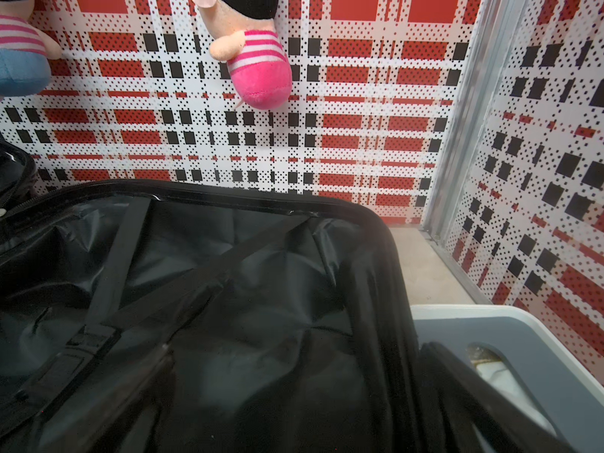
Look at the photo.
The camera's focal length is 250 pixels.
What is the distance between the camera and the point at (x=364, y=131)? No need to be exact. Somewhere near 45 cm.
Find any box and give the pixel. (x=520, y=338)
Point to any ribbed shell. This photo doesn't show any ribbed shell.
